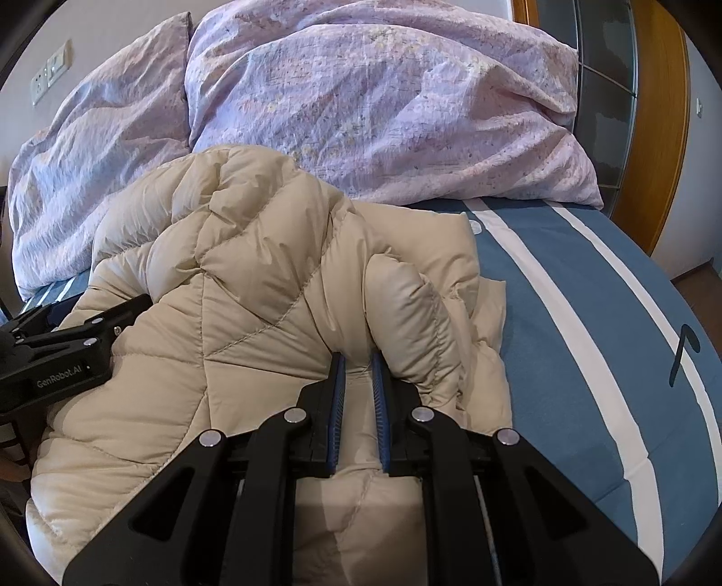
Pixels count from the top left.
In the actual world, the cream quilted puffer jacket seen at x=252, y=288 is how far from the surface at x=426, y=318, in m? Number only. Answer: 0.069
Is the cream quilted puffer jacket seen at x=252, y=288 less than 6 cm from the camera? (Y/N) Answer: N.
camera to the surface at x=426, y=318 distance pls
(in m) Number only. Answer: 0.099
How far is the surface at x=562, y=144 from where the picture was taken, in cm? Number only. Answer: 26.2
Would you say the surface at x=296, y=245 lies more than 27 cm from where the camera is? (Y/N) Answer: N.
